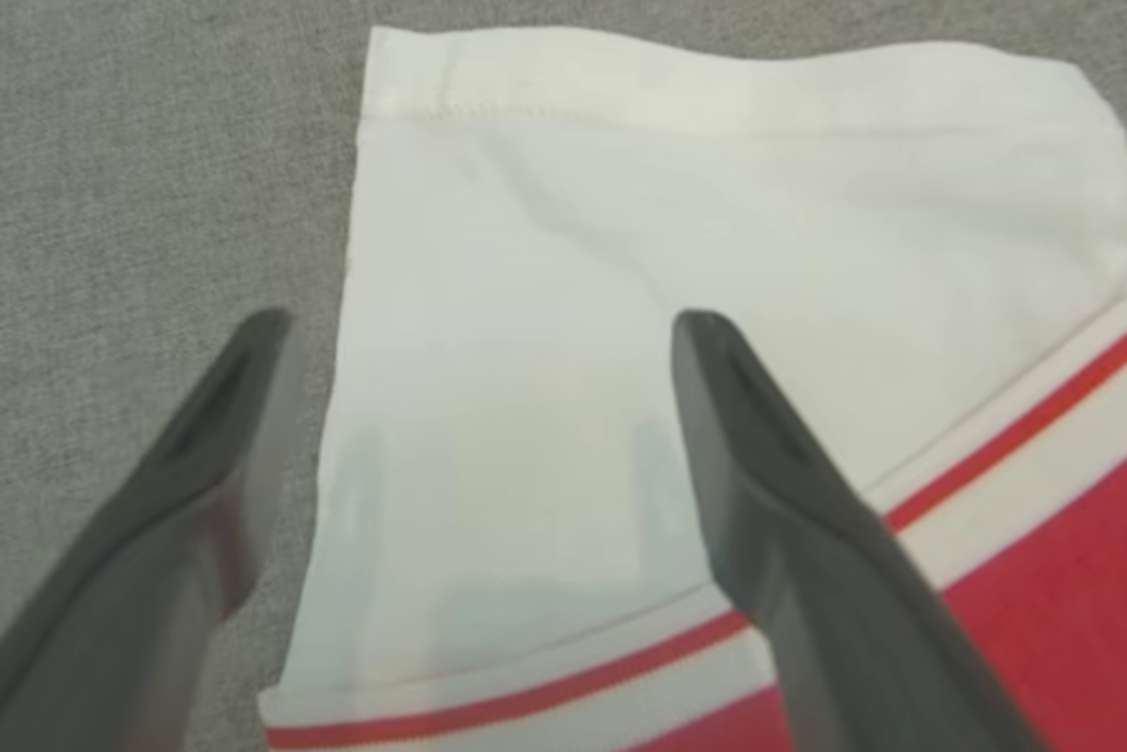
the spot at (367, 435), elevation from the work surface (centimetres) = 0.0
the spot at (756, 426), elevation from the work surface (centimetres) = 7.0
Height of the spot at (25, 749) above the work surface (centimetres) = 9.4
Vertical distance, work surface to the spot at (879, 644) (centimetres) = 8.3
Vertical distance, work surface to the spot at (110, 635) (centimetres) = 8.8
